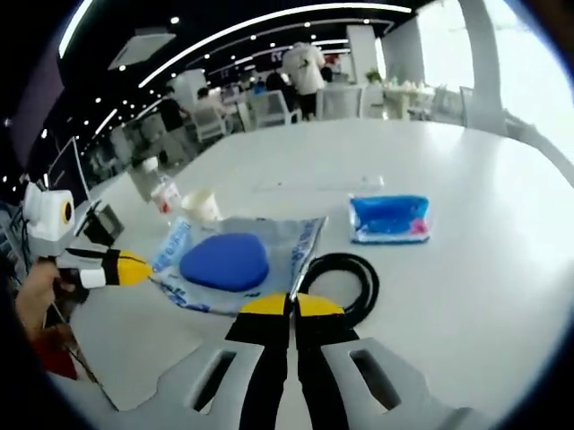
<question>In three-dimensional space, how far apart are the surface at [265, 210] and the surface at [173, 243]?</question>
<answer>19.6cm</answer>
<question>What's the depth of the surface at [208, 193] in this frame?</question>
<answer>32.7cm</answer>
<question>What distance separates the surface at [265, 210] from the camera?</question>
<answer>37.1cm</answer>
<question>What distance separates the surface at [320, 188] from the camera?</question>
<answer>39.5cm</answer>
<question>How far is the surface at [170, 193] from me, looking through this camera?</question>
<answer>31.7cm</answer>
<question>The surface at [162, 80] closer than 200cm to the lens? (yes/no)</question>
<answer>no</answer>
